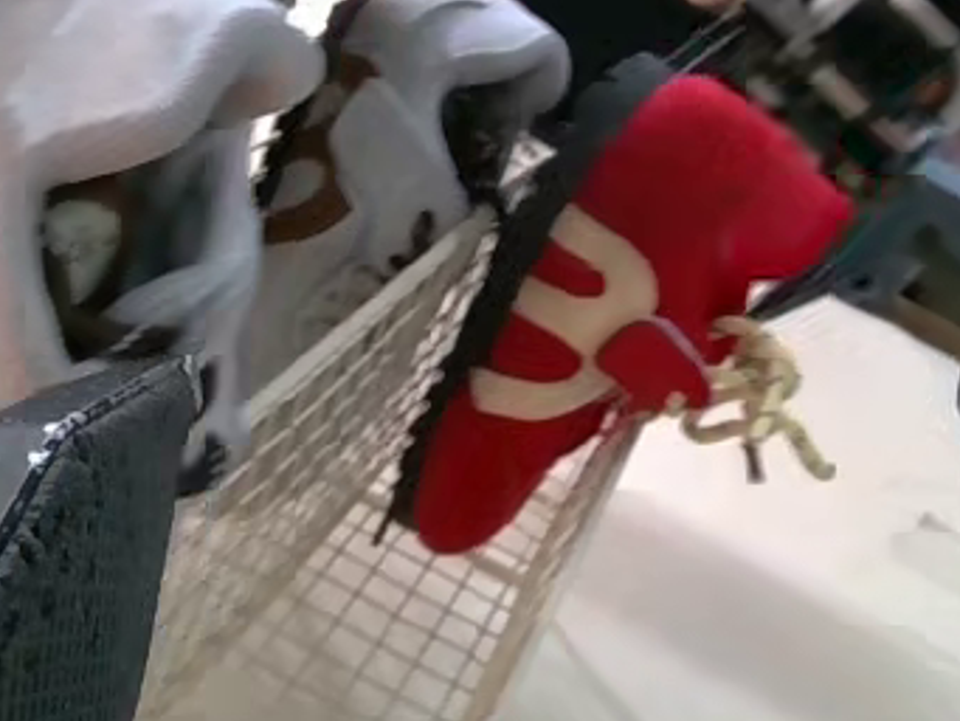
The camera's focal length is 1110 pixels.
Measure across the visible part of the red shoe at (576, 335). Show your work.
Real span ≈ 15.1 cm
Endpoints: (420, 533), (756, 109)
Apparent span = √((756 - 420)² + (533 - 109)²) = 541 px
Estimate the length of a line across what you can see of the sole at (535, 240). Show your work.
Real span ≈ 13.9 cm
Endpoints: (395, 487), (640, 56)
Apparent span = √((640 - 395)² + (487 - 56)²) = 496 px
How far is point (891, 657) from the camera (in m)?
0.458
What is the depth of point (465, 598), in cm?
38.7
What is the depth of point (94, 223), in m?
0.151
